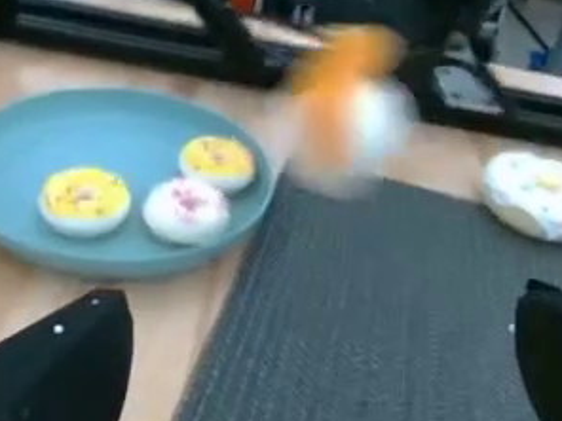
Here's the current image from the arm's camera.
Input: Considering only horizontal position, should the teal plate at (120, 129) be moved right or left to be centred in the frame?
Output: right
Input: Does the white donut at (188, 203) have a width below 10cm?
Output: yes
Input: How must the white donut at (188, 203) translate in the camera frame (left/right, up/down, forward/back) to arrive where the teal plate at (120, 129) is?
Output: left by 6cm, then up by 5cm, then forward by 8cm
